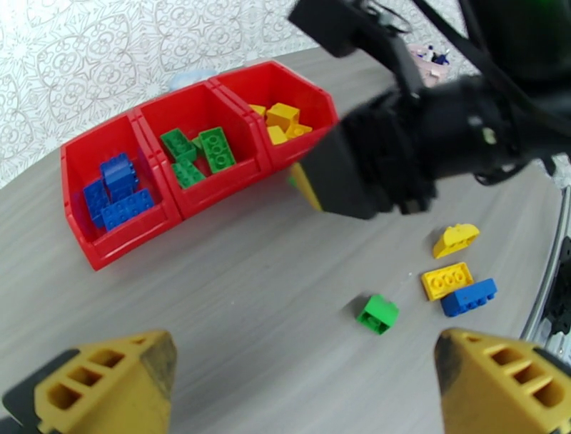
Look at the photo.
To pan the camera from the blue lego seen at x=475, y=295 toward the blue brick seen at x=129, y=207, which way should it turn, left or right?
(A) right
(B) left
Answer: B
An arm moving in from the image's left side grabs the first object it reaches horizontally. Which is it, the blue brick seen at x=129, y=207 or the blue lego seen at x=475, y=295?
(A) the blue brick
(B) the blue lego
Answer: A
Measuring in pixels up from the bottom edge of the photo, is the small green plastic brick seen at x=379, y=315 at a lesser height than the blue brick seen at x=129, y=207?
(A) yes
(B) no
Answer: A
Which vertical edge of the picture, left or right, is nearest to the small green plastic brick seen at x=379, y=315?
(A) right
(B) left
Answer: A
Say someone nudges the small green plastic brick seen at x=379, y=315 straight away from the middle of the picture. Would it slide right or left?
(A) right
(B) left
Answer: A
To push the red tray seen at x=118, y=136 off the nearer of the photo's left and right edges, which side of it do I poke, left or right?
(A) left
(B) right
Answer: B
